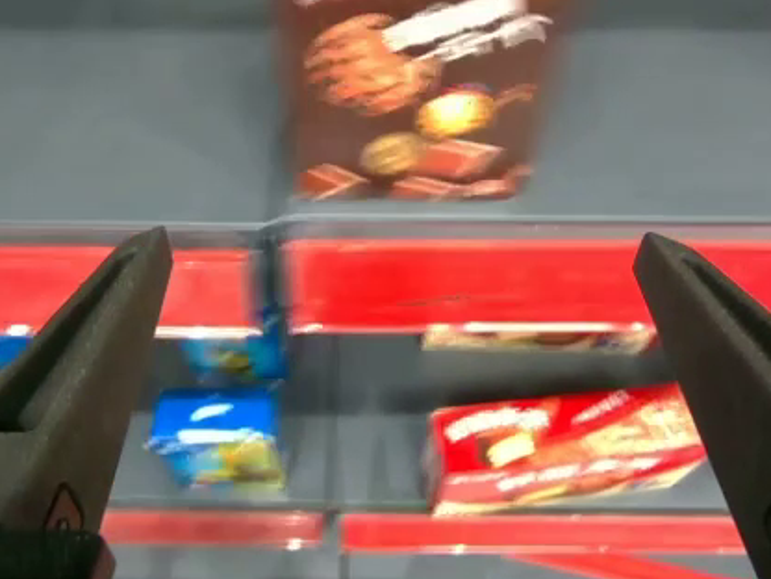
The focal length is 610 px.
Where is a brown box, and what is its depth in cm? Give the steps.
Pixel: (423, 15)
Opposite edges: (286, 67), (545, 67)
Apparent span = 545 - 286 = 259 px
Physical span: about 8.4 cm
Depth = focal length * physical span / apparent span = 610 * 8.4 / 259 = 19.8 cm
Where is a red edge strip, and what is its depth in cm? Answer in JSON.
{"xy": [286, 529], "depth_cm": 56.0}
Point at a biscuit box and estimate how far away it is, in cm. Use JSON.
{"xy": [529, 451], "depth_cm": 47.8}
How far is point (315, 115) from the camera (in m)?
0.216
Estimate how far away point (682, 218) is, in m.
0.241
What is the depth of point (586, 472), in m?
0.498
